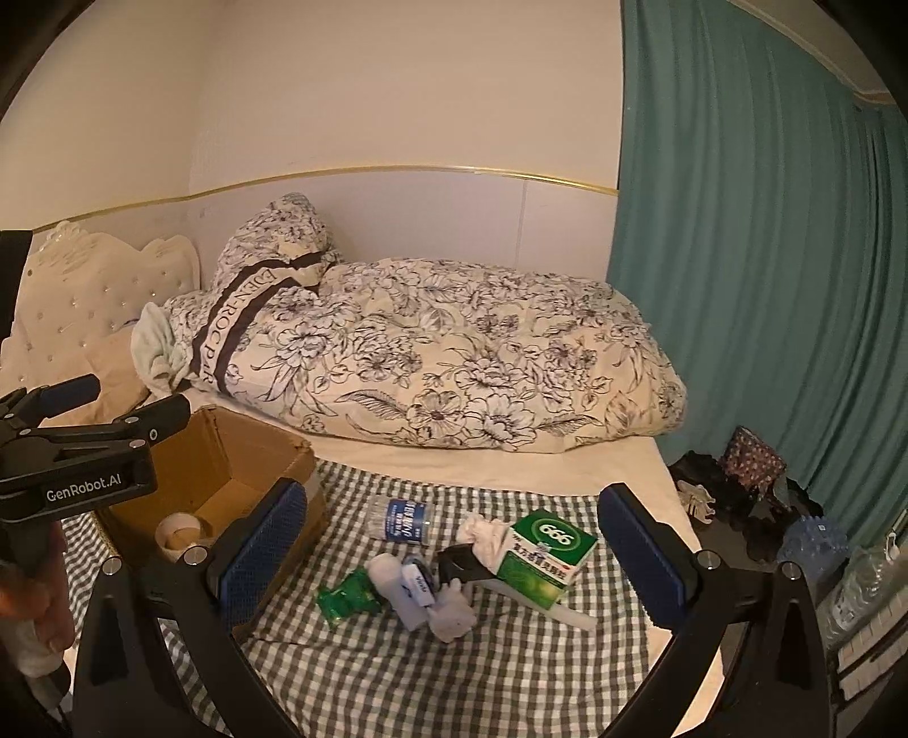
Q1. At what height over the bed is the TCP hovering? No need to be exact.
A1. ~31cm

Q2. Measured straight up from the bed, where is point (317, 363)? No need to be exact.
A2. ~14cm

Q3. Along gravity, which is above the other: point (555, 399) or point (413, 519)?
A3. point (555, 399)

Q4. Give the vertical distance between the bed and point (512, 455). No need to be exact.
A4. ~0cm

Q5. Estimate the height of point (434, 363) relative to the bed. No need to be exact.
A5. ~14cm

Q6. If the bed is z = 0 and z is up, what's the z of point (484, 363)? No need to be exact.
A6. ~14cm

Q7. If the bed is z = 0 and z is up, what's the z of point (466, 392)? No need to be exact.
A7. ~11cm

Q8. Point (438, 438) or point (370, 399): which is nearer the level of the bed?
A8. point (438, 438)

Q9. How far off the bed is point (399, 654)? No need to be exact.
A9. ~0cm

